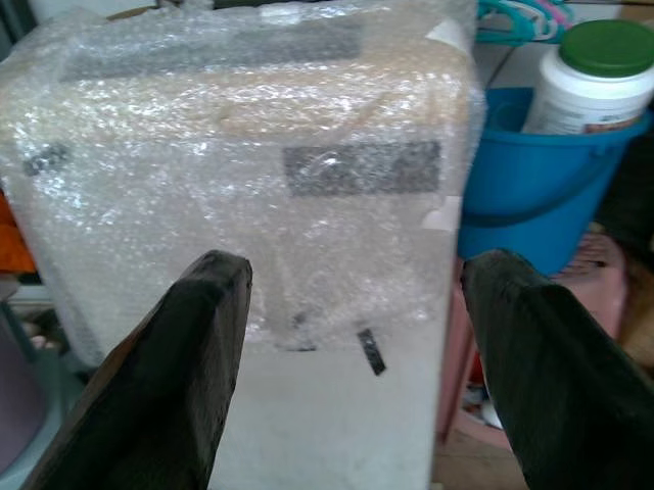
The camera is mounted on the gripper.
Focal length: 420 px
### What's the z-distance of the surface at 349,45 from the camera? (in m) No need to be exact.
0.34 metres

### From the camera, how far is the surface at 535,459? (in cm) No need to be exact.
7 centimetres

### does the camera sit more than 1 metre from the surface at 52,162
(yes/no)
No

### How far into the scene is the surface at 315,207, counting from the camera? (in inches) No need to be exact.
15 inches

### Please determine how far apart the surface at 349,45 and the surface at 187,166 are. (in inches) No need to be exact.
7 inches

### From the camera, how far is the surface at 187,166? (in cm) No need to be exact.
37 centimetres

